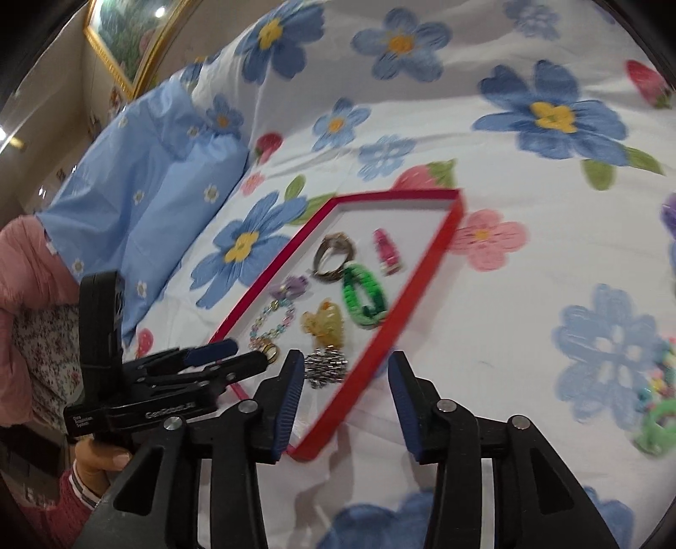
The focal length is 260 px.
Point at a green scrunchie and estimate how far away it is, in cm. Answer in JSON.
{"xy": [355, 273], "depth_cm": 26.1}
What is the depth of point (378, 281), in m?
0.26
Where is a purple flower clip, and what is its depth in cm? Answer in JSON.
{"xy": [294, 286], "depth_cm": 30.4}
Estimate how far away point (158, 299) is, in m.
0.53
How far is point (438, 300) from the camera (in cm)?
20.7
